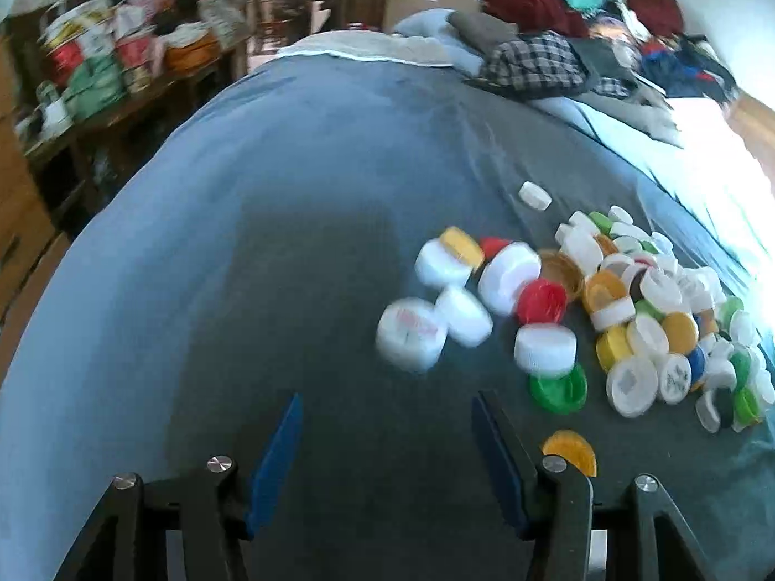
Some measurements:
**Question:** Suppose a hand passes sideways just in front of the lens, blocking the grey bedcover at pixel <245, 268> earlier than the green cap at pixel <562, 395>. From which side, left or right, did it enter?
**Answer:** left

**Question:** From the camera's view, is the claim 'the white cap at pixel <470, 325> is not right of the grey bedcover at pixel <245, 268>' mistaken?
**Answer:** yes

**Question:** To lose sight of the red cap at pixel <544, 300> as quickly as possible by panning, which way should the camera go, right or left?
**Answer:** left

